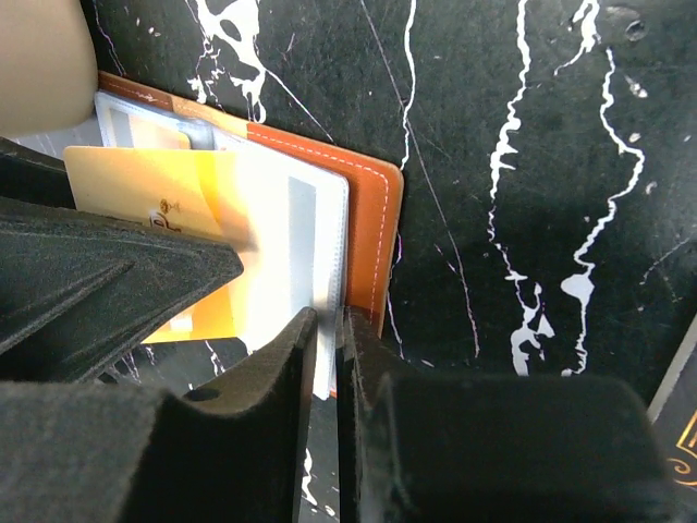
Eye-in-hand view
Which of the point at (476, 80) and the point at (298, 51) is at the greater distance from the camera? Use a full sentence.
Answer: Between the point at (476, 80) and the point at (298, 51), the more distant from the lens is the point at (298, 51).
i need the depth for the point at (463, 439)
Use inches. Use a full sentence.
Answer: From where the picture was taken, the point at (463, 439) is about 1.2 in away.
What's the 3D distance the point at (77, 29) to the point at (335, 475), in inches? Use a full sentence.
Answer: Between the point at (77, 29) and the point at (335, 475), the distance is 9.0 in.
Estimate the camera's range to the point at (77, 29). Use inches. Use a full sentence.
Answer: The distance between the lens and the point at (77, 29) is 6.6 in.
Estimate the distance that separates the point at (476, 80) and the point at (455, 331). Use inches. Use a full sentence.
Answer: The segment joining the point at (476, 80) and the point at (455, 331) has a length of 2.8 in.
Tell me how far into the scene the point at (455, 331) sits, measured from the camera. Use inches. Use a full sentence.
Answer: The photo places the point at (455, 331) at a depth of 5.2 in.
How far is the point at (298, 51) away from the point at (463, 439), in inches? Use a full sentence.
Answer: As the crow flies, the point at (298, 51) to the point at (463, 439) is 4.7 in.
